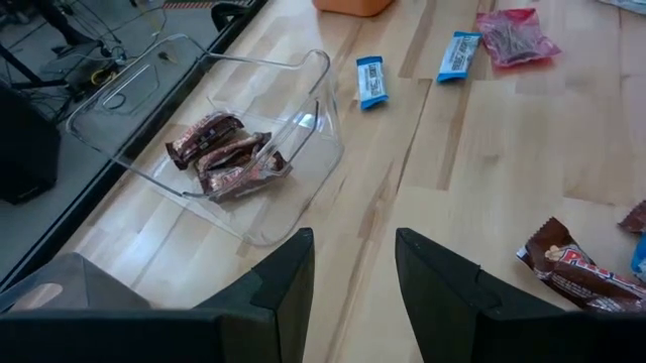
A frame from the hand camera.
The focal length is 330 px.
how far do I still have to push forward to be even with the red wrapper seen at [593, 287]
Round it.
7 cm forward.
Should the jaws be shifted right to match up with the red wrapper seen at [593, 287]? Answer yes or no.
Yes.
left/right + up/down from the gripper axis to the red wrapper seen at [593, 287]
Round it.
16 cm right / 8 cm down.
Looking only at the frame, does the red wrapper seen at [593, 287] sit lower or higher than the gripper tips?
Lower.
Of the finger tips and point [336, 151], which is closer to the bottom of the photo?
The finger tips.
